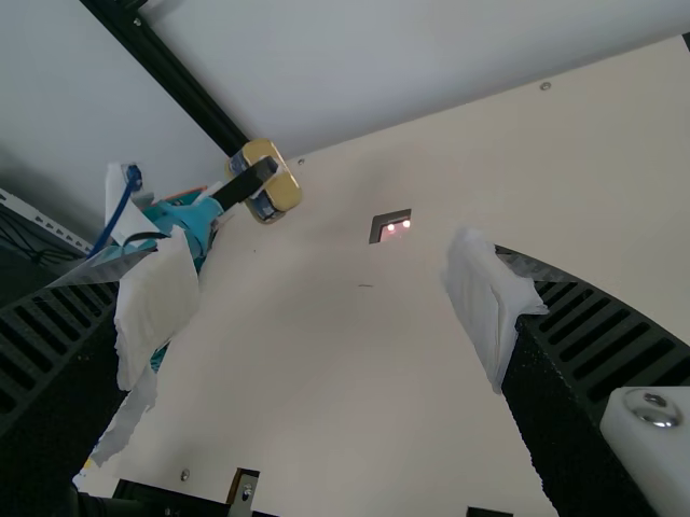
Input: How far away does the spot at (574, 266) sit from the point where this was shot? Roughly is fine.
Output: 44cm.
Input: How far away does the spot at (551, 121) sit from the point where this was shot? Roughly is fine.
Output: 55cm.
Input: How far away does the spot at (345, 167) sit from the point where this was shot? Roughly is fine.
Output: 74cm.
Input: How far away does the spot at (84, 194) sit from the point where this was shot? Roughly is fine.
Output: 119cm.
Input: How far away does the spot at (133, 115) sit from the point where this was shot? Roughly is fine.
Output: 90cm.
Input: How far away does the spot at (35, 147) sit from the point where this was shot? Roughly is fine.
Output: 106cm.
